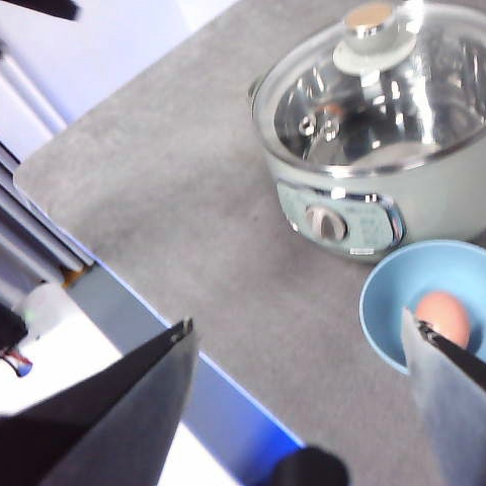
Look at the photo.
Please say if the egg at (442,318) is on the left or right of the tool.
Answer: right
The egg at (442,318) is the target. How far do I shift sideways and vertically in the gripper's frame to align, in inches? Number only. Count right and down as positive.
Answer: (4.3, 4.4)
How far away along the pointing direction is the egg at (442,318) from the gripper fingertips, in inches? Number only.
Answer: 7.6
